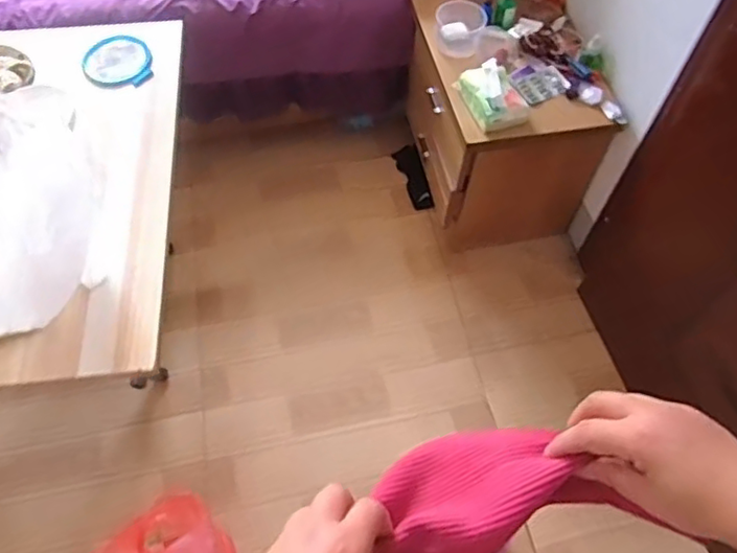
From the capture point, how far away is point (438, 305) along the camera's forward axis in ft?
4.880

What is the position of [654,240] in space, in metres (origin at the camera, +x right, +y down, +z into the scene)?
(0.601, -0.079, 1.334)

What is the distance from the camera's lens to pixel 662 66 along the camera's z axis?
1.110m

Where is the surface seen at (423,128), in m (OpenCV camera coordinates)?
(0.130, -0.350, 1.458)

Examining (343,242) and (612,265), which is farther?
(343,242)

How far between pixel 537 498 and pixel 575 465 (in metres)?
0.033

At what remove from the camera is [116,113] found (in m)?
1.058

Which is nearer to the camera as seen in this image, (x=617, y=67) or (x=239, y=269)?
(x=617, y=67)

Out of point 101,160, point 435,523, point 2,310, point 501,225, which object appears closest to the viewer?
point 435,523

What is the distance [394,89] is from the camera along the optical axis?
1617 millimetres

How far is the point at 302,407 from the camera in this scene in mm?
1403

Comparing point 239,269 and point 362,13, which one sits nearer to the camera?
point 362,13

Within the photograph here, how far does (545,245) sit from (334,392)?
22.85 inches

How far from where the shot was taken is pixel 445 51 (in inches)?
49.77

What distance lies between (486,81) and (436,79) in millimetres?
187

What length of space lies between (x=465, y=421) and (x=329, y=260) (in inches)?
20.89

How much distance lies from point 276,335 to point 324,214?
34.9cm

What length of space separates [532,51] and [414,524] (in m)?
1.031

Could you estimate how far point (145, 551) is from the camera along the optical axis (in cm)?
118.1

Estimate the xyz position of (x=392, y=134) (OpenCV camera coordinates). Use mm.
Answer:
(65, -385, 1675)

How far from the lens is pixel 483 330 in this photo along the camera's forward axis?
1473 millimetres

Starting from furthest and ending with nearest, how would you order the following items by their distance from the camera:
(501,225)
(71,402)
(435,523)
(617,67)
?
(501,225) → (71,402) → (617,67) → (435,523)

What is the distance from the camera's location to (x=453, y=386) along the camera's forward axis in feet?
4.556
